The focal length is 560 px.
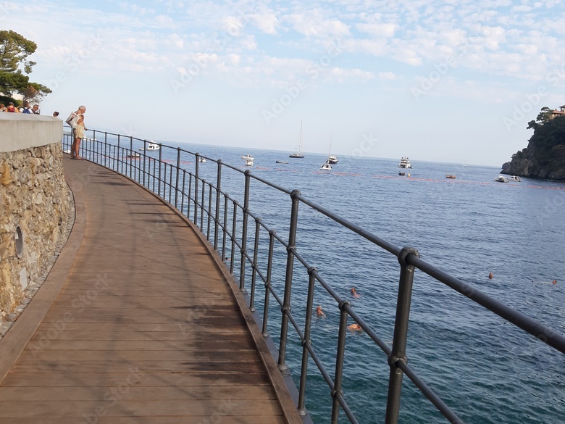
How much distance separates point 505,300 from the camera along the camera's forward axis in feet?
84.3

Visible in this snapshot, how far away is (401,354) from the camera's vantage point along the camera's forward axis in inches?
78.9

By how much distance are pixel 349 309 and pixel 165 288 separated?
343 cm

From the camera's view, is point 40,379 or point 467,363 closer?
point 40,379

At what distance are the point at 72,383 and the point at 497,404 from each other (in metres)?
13.6

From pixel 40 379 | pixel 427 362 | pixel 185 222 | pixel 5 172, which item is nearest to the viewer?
pixel 40 379

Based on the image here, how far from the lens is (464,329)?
19.9 meters

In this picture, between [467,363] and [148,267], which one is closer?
[148,267]

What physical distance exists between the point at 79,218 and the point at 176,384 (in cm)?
603

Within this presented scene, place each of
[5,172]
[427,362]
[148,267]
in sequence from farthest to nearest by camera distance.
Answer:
[427,362] → [148,267] → [5,172]

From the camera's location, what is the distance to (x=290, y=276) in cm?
369

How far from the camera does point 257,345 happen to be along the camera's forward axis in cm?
429

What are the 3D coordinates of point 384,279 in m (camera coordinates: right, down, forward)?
(4.62, 3.08, 25.54)

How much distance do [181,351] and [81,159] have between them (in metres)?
18.1

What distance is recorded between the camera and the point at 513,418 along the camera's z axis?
14126 mm

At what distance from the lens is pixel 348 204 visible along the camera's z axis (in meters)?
59.9

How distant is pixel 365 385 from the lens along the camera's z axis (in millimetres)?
14481

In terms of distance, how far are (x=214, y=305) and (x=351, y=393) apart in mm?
9683

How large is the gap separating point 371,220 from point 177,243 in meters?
40.6

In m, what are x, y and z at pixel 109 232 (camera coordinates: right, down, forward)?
(-2.64, 0.31, 8.34)

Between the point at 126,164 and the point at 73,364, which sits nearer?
the point at 73,364

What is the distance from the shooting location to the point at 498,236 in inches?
1783

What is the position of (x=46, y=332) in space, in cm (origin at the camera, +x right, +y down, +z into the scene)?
(-190, 97, 438)
